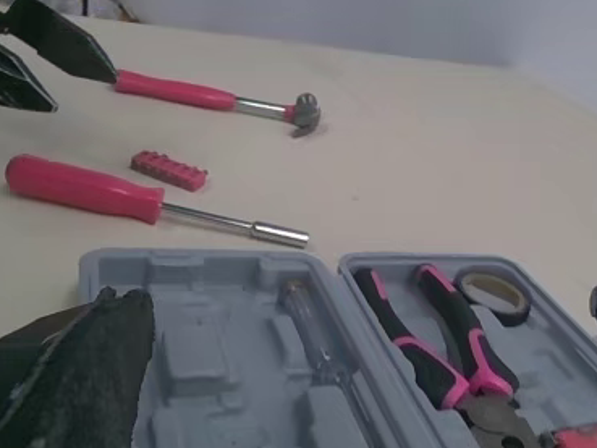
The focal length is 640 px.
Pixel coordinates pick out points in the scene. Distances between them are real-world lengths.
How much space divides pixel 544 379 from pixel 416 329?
0.07 metres

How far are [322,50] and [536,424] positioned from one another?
637 millimetres

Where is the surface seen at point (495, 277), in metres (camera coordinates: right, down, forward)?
(0.116, 0.032, 0.369)

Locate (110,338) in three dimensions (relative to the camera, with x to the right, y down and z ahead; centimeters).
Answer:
(-2.4, 1.5, 8.2)

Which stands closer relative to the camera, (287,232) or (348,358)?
(348,358)

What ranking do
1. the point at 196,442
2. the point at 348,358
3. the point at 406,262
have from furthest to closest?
the point at 406,262 > the point at 348,358 > the point at 196,442

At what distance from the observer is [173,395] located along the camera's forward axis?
0.806 feet

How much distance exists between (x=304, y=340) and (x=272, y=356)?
0.02 m

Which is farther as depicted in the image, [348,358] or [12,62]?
[12,62]

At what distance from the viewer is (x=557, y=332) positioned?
32.9 centimetres

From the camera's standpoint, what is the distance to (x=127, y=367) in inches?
3.43

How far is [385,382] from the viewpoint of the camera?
0.26 m

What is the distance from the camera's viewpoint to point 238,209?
40.8 centimetres

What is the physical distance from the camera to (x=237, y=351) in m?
0.28

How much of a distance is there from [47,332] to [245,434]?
177mm

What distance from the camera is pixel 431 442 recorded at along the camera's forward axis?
242mm

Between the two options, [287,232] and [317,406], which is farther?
[287,232]

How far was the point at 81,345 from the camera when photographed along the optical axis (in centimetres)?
7.3

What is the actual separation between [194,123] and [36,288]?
245mm

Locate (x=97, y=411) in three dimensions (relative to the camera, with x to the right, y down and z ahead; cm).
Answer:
(-2.3, 2.2, 7.5)

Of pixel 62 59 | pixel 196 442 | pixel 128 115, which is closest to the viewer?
pixel 196 442

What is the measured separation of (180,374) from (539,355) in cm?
17.9

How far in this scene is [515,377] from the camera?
0.28 metres
